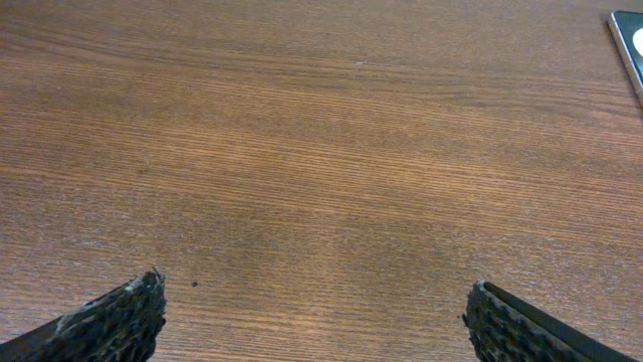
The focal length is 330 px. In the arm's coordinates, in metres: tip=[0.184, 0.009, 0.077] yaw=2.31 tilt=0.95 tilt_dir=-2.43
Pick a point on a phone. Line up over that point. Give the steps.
Phone: at (626, 20)
Spot straight below the gripper: (313, 323)
Offset right in the picture ≈ 0.283 m
Offset up in the picture ≈ 0.258 m
Picture right, in the arm's axes = (cos(yaw), sin(yaw)) = (cos(2.31), sin(2.31)) = (-0.674, 0.739)
Picture up, in the arm's axes = (-sin(yaw), cos(yaw)) = (-0.739, -0.674)
Move = offset right · picture right + offset up · picture up = 0.283 · (-0.674, 0.739) + 0.258 · (-0.739, -0.674) = (-0.381, 0.035) m
Target = tip + move = (0.184, 0.009) + (-0.381, 0.035) = (-0.197, 0.044) m
Length of the move = √((-0.381)² + 0.035²) = 0.383 m
Lined up already (within 0.02 m)? 0.383 ≥ 0.02, so no
